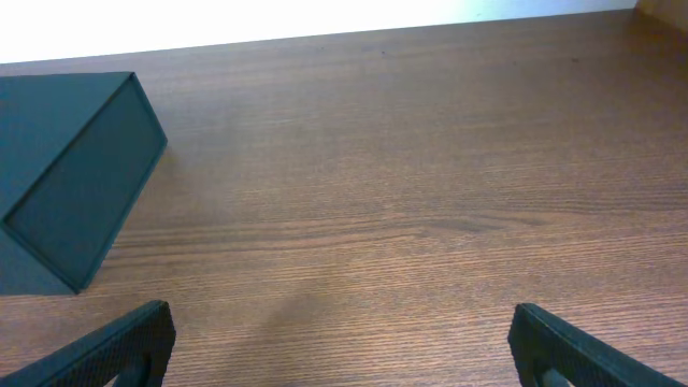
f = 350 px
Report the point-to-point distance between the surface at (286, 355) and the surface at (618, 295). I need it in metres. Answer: ~0.226 m.
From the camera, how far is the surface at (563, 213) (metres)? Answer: ~0.287 m.
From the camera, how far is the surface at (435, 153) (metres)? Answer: ~0.348 m.
